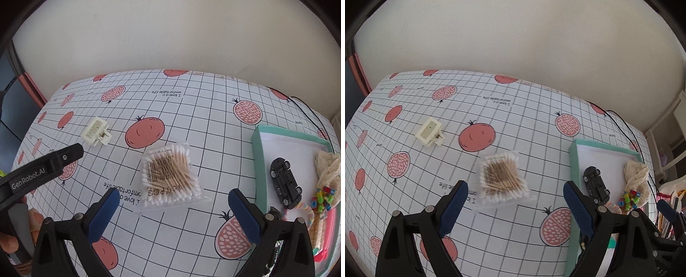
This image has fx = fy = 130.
Query: Depth estimate for pixel 197,61, please.
a) 21.9 cm
b) 32.9 cm
Result: b)
Query: Depth estimate for the swab pack at pixel 171,178, please.
a) 14.7 cm
b) 23.0 cm
c) 36.2 cm
d) 56.8 cm
Result: a)
Query: Depth estimate for the tray at pixel 259,158, please.
a) 32.6 cm
b) 22.3 cm
c) 15.3 cm
d) 10.5 cm
Result: c)
Query: Depth estimate for pixel 201,233, please.
a) 23.1 cm
b) 13.5 cm
Result: b)
Query: Depth estimate for pixel 151,138, please.
a) 7.8 cm
b) 12.8 cm
c) 21.0 cm
Result: c)
Query: Depth estimate for pixel 132,226, please.
a) 26.1 cm
b) 14.7 cm
Result: b)
Query: Quick one: pixel 171,75 or pixel 92,220, which is farther out from the camera?
a) pixel 171,75
b) pixel 92,220
Result: a)
